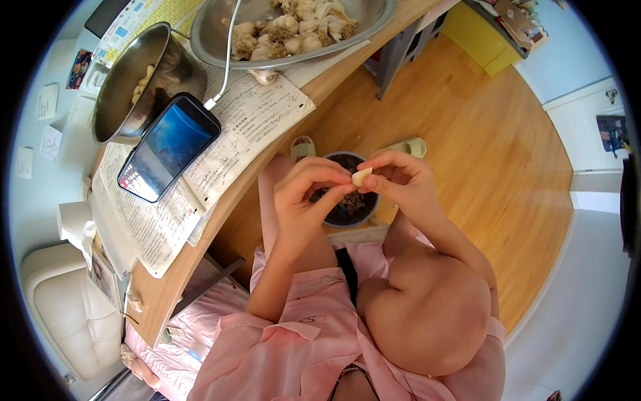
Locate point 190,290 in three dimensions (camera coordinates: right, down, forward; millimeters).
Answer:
(-475, 310, 575)

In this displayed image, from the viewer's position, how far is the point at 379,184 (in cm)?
21.3

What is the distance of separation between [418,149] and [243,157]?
0.892m

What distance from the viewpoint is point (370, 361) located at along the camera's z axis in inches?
7.76

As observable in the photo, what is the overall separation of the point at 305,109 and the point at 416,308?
10.17 inches

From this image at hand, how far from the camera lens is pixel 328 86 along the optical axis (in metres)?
0.247

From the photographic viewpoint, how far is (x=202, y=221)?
0.821 ft

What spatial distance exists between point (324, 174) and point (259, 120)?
11.0cm

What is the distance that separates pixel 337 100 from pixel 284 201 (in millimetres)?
955

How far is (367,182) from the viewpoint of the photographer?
21.0cm

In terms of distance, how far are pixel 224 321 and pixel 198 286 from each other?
48.3cm

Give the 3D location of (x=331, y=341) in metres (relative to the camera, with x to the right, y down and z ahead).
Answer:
(0.011, 0.191, 0.241)

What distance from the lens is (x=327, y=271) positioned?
49.0cm

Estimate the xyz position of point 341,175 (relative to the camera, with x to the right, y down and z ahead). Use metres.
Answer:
(0.018, -0.029, 0.208)

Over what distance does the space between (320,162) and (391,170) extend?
99mm

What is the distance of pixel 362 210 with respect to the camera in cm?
78.5

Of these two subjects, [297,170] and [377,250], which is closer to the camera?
[297,170]

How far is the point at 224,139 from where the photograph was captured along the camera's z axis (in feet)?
0.749

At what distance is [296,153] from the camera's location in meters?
0.957
